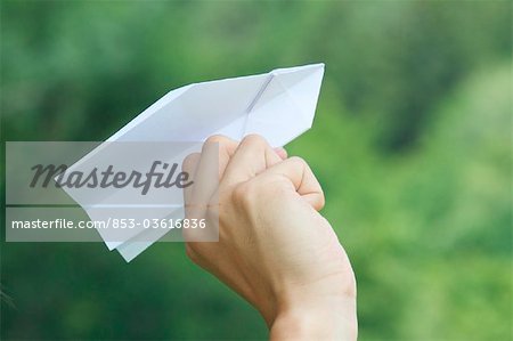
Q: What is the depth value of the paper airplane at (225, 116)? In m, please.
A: 0.882 m
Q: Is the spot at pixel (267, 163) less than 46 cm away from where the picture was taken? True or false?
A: false
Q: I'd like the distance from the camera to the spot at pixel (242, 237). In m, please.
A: 0.799 m
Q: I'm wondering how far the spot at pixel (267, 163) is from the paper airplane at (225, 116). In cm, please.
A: 6.3 cm
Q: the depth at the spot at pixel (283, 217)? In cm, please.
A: 78.6 cm
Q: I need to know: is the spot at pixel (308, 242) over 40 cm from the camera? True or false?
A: true
